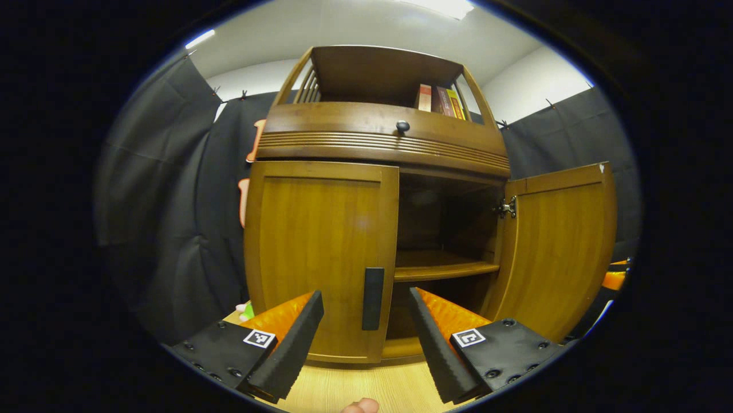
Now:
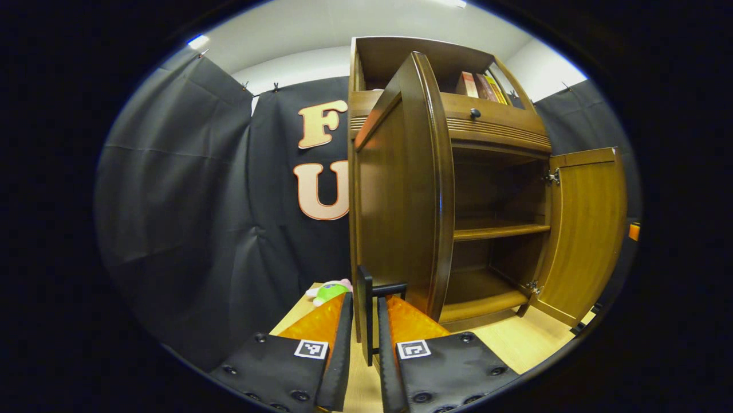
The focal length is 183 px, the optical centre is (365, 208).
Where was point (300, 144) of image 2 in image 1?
[248, 157]
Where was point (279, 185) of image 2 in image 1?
[225, 197]
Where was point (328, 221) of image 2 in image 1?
hidden
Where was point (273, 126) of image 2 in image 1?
[230, 135]
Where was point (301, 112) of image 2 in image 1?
[257, 124]
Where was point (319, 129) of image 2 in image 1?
hidden
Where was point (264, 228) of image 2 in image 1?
[207, 238]
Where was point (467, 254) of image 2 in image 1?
[406, 286]
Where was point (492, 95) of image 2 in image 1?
[448, 110]
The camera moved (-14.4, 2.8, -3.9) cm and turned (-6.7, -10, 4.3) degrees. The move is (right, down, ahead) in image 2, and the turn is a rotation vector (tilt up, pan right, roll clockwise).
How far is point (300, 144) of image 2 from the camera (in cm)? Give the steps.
Same point in image 1: (248, 157)
Lens distortion: too large to triangulate
Depth ≈ 84.8 cm
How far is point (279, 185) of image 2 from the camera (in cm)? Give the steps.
Same point in image 1: (225, 197)
Lens distortion: too large to triangulate
Depth ≈ 90.1 cm
